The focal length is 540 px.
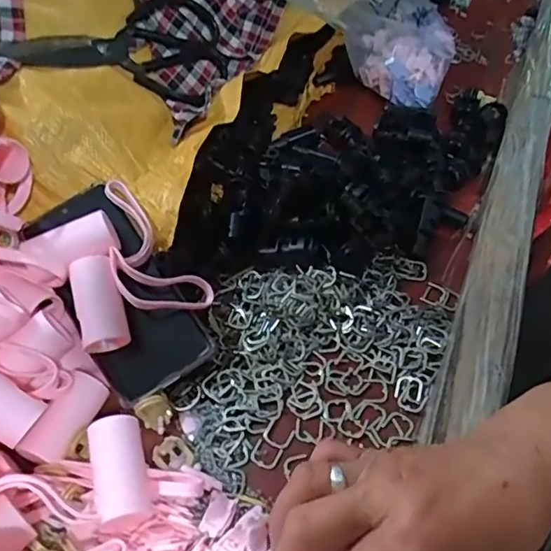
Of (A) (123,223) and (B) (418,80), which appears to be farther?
(B) (418,80)

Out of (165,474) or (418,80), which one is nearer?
(165,474)

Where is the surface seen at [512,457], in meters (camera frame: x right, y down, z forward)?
(0.101, 0.078, 0.223)

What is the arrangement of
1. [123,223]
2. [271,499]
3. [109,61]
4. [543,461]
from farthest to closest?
[109,61], [123,223], [271,499], [543,461]

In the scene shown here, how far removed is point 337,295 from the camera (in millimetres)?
421

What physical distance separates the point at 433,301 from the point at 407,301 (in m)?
0.022

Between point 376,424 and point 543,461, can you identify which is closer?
point 543,461

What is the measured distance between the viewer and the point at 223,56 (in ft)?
1.848

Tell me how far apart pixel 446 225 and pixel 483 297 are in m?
0.087

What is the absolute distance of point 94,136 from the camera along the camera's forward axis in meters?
0.445

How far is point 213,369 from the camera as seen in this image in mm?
393

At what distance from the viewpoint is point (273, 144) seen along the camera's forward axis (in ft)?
1.751

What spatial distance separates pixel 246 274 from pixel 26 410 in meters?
0.194

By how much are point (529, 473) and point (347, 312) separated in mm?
213

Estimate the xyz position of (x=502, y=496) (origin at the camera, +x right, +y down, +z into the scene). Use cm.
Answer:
(9.1, 8.9, 20.9)

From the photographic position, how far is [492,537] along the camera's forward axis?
20.4cm

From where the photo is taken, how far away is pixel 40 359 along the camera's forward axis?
346mm

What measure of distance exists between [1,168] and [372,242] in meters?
0.280

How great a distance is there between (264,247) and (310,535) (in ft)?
0.876

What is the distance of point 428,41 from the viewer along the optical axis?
22.46 inches

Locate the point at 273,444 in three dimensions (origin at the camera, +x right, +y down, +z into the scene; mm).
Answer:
(-2, 115, 363)

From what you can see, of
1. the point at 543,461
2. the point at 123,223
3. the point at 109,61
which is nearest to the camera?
the point at 543,461

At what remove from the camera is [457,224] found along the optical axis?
463mm
